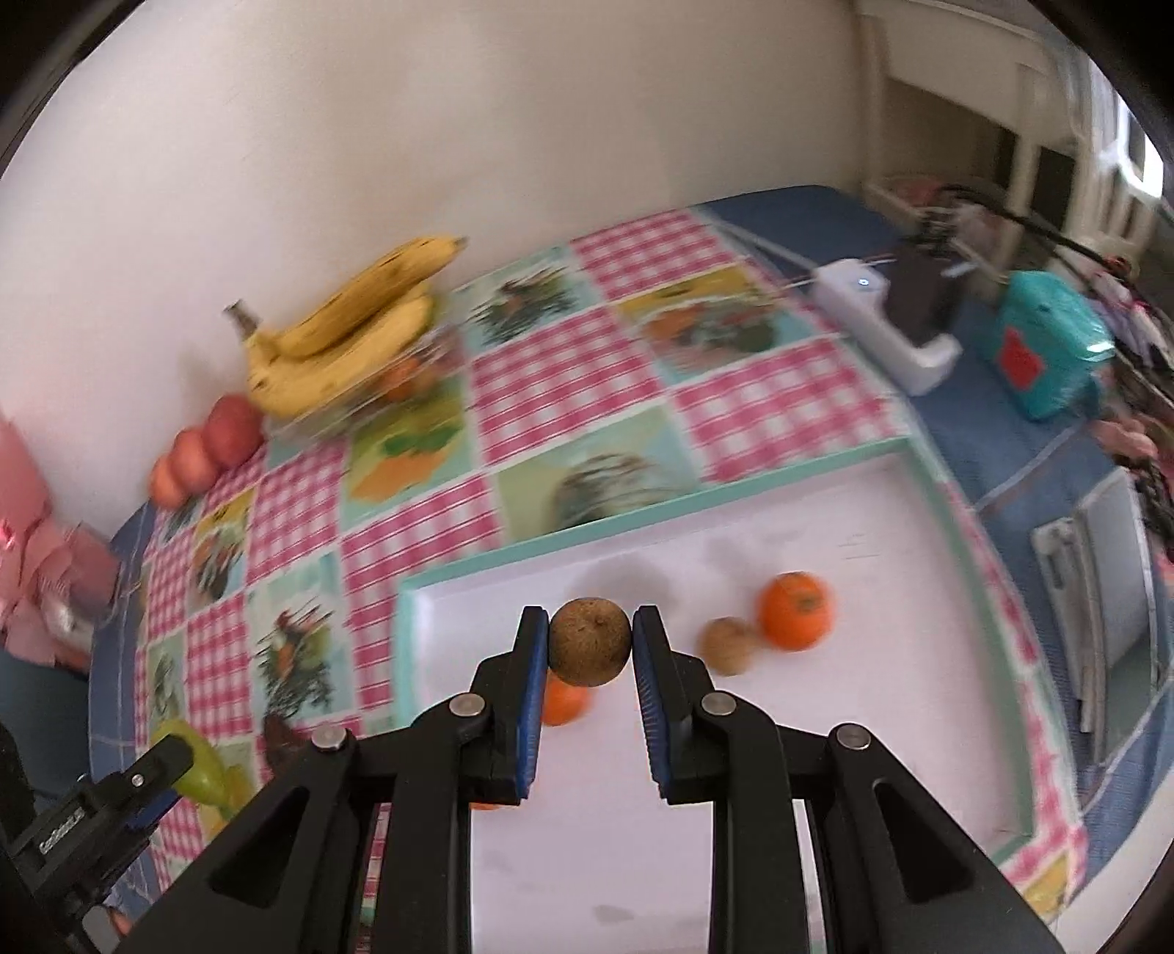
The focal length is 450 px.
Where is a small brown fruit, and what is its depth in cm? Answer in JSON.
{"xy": [588, 630], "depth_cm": 12.4}
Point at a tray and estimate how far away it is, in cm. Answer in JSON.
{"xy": [593, 866], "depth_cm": 16.6}
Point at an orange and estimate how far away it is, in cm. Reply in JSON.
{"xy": [797, 607], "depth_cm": 17.4}
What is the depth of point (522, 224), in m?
0.382
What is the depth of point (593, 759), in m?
0.193
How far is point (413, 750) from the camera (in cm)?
6.5
